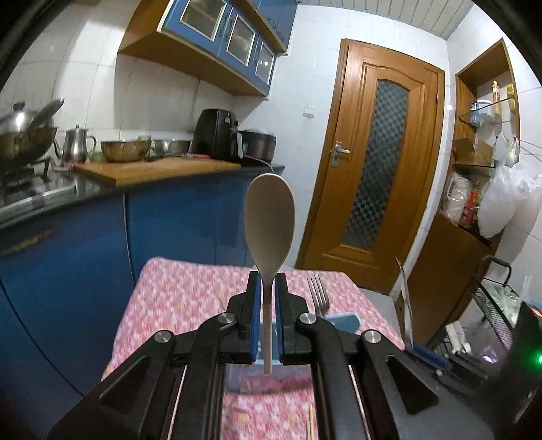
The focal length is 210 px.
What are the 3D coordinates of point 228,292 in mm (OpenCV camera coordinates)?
(-94, 148, 441)

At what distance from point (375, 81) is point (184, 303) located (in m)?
1.66

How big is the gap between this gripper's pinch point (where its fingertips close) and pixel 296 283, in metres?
0.42

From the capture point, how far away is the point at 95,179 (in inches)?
15.00

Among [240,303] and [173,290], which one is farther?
[173,290]

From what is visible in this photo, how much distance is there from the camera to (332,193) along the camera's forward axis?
1416 mm

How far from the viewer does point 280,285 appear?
4.25 inches

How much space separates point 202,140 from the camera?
1.03m

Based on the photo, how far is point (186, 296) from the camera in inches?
15.51

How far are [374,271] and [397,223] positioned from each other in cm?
42.8

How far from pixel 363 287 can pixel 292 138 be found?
1311mm

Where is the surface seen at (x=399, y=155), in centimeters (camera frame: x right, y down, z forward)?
(91.6, -49.7, 120.8)

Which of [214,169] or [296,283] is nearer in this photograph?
[296,283]

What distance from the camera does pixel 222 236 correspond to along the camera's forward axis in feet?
3.26

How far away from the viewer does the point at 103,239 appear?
1.231 feet

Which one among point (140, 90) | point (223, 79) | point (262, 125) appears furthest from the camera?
point (262, 125)

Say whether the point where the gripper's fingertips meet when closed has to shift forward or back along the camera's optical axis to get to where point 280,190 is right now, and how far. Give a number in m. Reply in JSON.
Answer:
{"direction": "back", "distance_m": 0.026}

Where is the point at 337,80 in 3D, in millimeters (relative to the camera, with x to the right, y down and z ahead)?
(482, -1054, 1176)

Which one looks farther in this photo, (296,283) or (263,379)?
(296,283)

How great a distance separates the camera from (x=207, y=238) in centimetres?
85.9

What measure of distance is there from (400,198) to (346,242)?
21.21 inches

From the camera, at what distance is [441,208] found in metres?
1.04

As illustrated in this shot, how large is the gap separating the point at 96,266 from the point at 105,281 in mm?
56

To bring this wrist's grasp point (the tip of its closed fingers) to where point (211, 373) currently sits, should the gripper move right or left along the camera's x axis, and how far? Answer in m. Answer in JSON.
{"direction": "left", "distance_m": 0.018}

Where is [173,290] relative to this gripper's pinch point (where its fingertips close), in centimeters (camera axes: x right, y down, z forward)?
(-20.7, 10.3, 27.0)

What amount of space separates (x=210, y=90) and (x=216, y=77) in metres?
0.20

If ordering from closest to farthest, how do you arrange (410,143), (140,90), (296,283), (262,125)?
(296,283) < (140,90) < (410,143) < (262,125)
